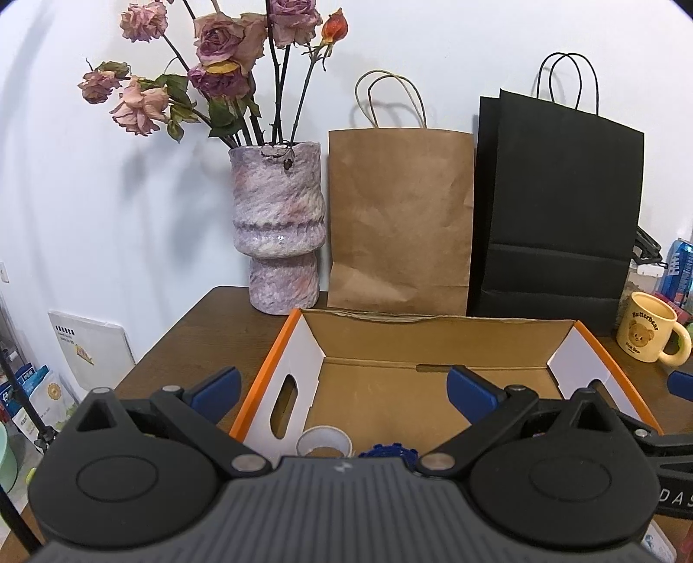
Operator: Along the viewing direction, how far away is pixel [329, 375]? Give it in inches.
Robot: 13.5 inches
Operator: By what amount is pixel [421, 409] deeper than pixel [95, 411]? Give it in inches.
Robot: 9.0 inches
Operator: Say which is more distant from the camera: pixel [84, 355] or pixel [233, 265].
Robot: Pixel [84, 355]
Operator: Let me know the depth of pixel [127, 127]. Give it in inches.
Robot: 10.5 inches
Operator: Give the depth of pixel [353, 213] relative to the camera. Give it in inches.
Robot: 17.8 inches
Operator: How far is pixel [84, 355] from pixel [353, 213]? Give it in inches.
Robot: 37.9 inches
